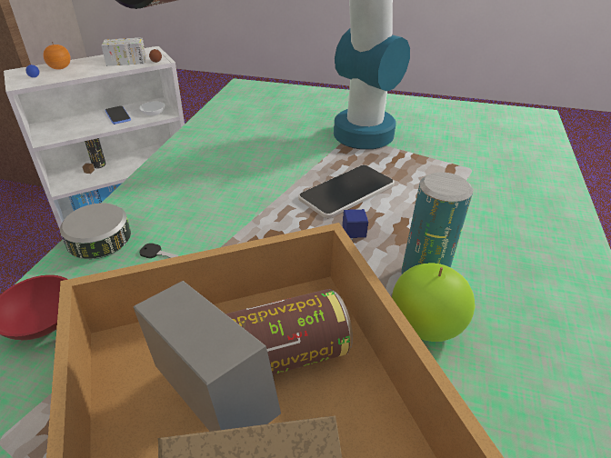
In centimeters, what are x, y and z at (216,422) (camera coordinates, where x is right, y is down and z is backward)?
(-6.0, 13.1, -30.9)

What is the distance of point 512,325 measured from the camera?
51.4 centimetres

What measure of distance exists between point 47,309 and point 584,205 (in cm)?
73.2

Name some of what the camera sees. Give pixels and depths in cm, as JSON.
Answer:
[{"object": "key", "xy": [154, 251], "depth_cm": 58.8}, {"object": "can", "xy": [95, 231], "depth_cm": 56.8}, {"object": "phone", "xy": [345, 191], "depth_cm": 69.9}, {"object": "block", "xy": [209, 359], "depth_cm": 30.9}]

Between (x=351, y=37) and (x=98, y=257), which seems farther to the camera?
(x=351, y=37)

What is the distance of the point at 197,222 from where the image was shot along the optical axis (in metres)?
0.645

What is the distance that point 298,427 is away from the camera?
0.896 ft

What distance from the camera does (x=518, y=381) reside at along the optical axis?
46.0 centimetres

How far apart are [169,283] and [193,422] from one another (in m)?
0.143

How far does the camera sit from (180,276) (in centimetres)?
47.8

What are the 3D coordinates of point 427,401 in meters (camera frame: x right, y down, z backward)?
(0.100, 0.142, -0.388)

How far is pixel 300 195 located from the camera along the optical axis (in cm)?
68.7

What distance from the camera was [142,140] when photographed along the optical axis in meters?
1.867

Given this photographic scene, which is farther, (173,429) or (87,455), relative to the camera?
(173,429)

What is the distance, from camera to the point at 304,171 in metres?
0.759

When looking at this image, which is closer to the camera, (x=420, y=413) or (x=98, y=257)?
(x=420, y=413)

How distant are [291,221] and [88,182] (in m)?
1.303

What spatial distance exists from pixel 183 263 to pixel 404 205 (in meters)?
0.355
